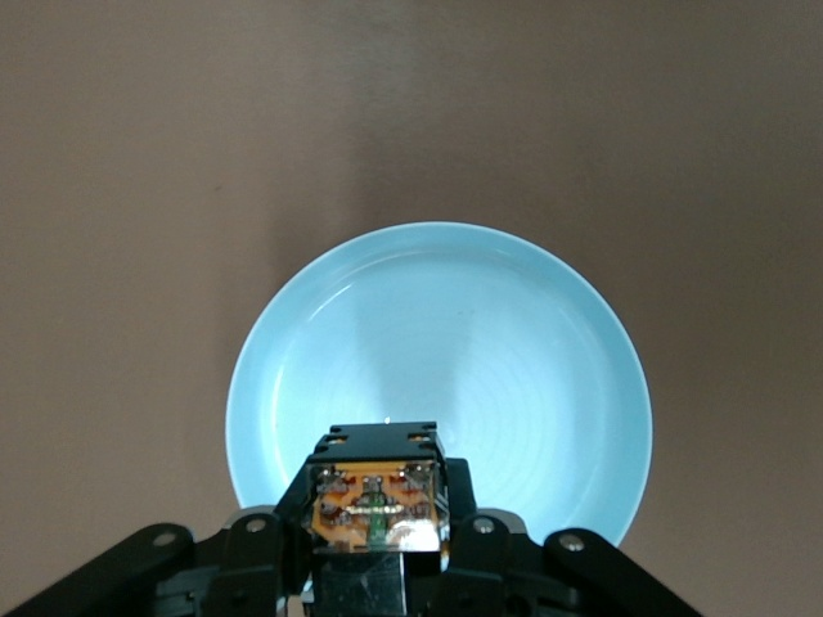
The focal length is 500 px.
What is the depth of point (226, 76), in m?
0.232
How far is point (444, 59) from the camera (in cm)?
22.8
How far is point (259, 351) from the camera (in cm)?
22.1
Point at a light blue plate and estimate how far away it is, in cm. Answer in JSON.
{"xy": [453, 324], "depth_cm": 22.8}
